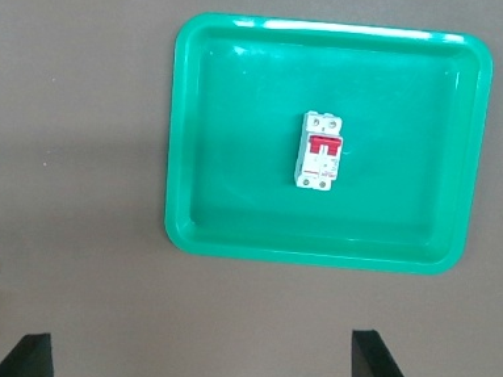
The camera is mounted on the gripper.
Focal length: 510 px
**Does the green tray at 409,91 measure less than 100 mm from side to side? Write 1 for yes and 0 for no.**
0

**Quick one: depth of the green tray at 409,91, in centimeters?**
55.5 cm

